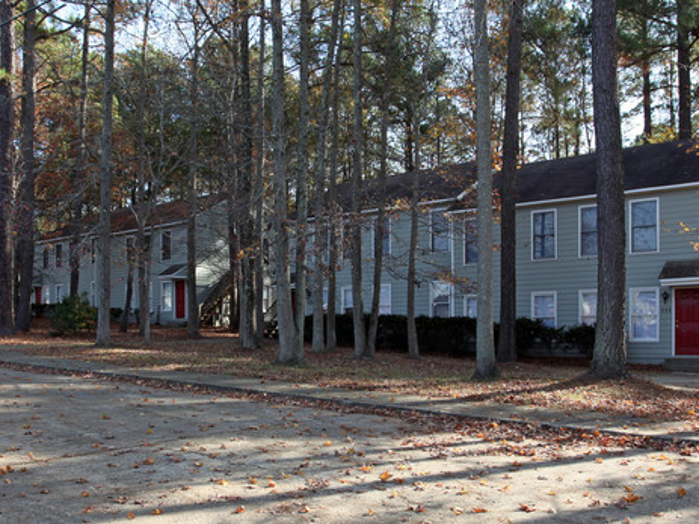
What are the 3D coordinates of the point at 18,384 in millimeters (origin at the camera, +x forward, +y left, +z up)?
(12374, 5887, -2177)

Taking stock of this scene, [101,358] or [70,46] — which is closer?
[101,358]

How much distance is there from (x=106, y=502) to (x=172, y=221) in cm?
3112

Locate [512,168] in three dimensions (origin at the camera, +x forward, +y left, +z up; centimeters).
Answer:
(1805, -422, 242)

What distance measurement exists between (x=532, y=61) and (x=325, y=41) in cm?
1277

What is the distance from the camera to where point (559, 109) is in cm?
3259

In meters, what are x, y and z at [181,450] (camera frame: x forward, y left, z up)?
(7.28, 1.75, -1.98)

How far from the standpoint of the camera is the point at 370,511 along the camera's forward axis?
530 centimetres

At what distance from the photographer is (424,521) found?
5054 millimetres

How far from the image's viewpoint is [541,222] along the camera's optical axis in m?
23.4

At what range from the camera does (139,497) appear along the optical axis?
5534 millimetres

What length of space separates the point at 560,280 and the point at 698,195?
4945mm

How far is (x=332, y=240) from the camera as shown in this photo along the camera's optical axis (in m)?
16.9

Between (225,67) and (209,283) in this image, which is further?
(209,283)

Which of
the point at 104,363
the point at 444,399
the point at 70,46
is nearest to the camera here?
the point at 444,399

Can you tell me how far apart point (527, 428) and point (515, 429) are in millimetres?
163

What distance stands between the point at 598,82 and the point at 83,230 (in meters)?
25.8

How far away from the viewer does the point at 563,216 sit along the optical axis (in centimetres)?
2280

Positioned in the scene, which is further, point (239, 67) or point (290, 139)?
point (290, 139)

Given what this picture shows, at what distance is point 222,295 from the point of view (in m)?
34.5

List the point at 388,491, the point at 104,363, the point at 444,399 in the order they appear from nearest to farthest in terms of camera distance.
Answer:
1. the point at 388,491
2. the point at 444,399
3. the point at 104,363

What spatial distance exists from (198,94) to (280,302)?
25.0 ft

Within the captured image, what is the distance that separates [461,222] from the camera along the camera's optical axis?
64.9 ft
